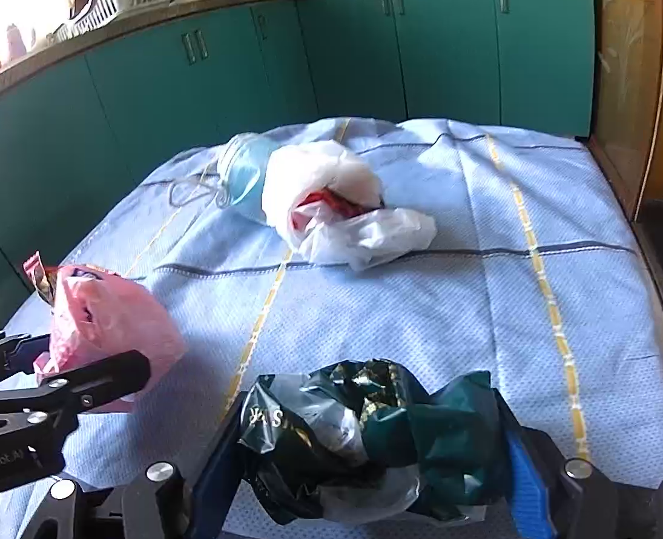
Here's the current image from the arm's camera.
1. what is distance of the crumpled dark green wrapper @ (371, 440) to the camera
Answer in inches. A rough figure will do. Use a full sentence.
The crumpled dark green wrapper @ (371, 440) appears at a camera distance of 3 inches.
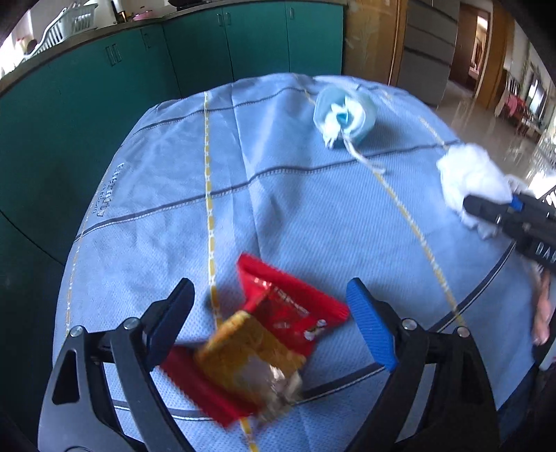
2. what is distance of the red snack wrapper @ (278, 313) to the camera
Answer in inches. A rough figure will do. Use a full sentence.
The red snack wrapper @ (278, 313) appears at a camera distance of 4 inches.
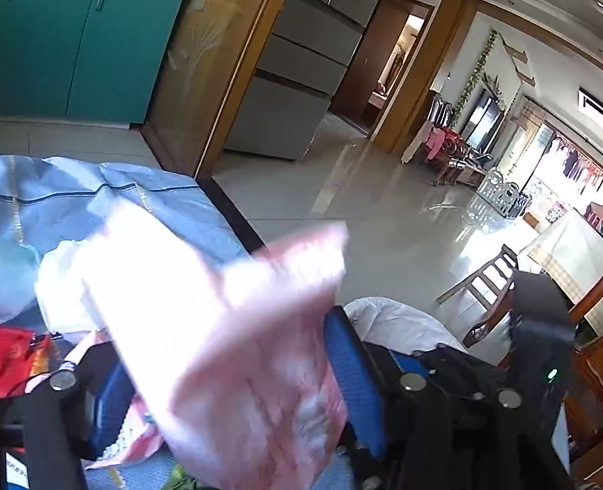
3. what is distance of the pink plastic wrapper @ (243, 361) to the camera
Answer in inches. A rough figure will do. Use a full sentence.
The pink plastic wrapper @ (243, 361) appears at a camera distance of 4 inches.
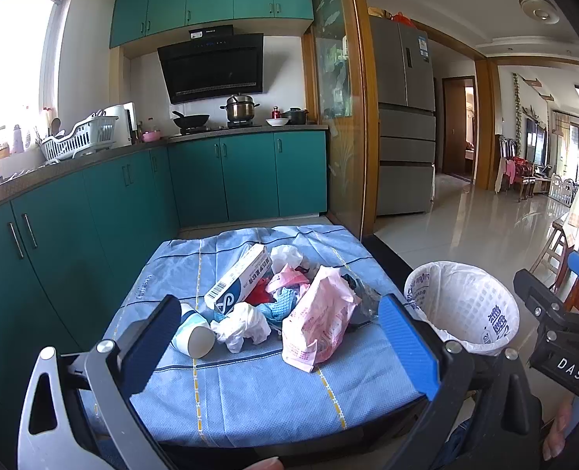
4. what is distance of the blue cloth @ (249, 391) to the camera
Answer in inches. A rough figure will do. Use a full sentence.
The blue cloth @ (249, 391) appears at a camera distance of 10 inches.
